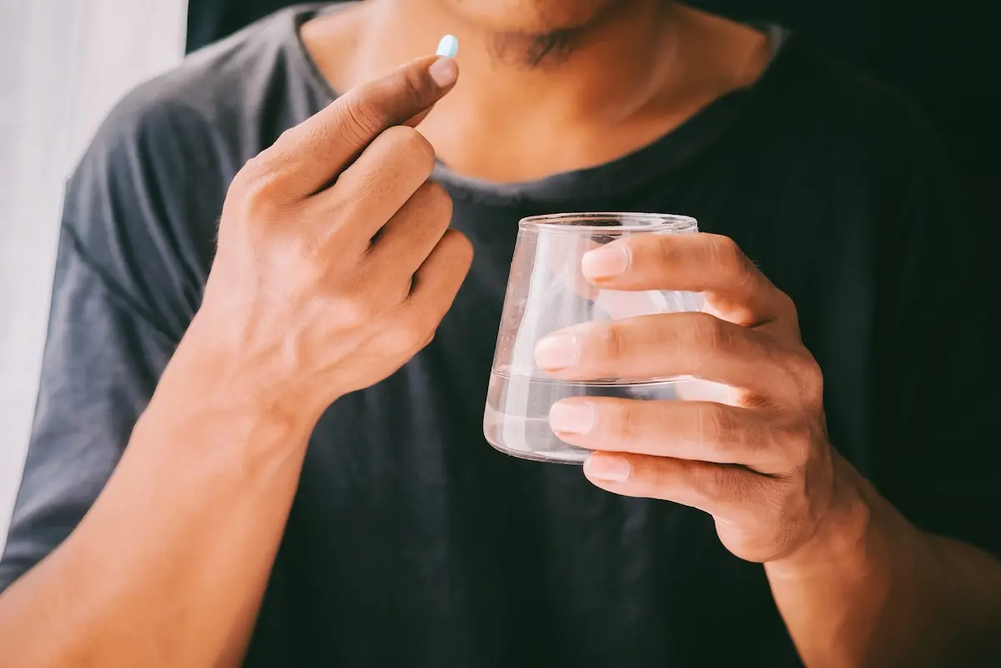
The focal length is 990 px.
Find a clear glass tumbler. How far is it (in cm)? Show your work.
Location: (561, 307)
Edges: (510, 453), (616, 214)
Apparent span = √((616 − 510)² + (453 − 214)²) = 261 px
Physical span ≈ 10.0 cm
Depth = focal length × physical span ÷ apparent span = 990 × 10.0 ÷ 261 = 37.9 cm
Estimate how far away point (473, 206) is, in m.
0.524
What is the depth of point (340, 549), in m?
0.543
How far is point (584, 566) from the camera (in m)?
0.534
